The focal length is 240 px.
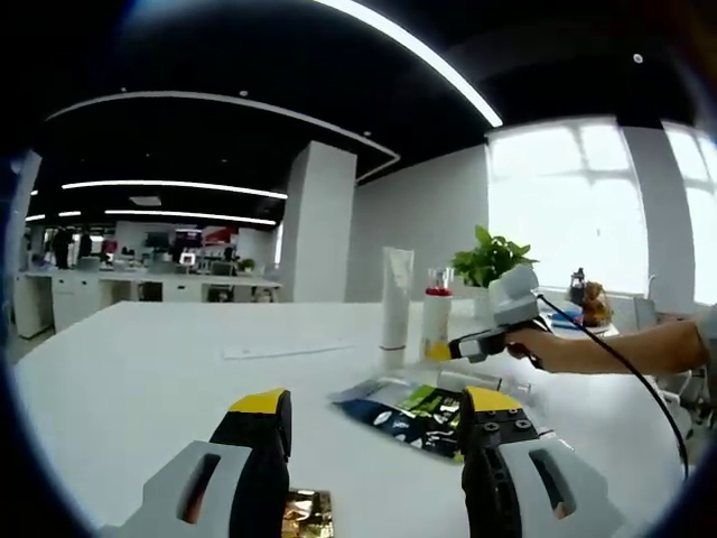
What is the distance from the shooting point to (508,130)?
1817 mm

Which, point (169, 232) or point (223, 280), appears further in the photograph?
point (169, 232)

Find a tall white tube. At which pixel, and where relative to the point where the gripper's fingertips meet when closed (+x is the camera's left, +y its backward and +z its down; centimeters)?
[396, 297], offset (-4.2, -22.6, -2.7)

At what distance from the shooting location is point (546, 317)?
0.83m

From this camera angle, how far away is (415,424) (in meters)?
0.19

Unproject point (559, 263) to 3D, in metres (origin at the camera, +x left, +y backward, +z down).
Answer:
(-1.684, -1.598, -0.156)

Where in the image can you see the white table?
(146, 370)

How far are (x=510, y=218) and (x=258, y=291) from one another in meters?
3.34

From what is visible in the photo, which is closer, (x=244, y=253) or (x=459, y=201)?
(x=459, y=201)

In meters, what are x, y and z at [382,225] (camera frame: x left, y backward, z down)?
(-0.185, -3.287, -0.787)

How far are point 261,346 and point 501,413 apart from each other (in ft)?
1.31

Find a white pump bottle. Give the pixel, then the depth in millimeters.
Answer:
(437, 317), 357 millimeters

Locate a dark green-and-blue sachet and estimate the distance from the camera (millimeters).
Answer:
[406, 411], 215 millimeters

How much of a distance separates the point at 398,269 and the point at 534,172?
2.34m

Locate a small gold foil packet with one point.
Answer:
(305,513)

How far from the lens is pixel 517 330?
0.27m

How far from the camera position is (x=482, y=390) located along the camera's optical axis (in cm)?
9.6

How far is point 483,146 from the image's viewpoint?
2124 millimetres

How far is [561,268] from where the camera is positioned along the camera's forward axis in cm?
157.8

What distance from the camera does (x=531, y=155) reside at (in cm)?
171.3

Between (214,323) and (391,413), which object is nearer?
(391,413)

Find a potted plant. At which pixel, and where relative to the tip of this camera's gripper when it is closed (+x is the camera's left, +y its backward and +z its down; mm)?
(490,261), offset (-446, -667, -124)

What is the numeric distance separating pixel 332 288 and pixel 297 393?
284.5 centimetres
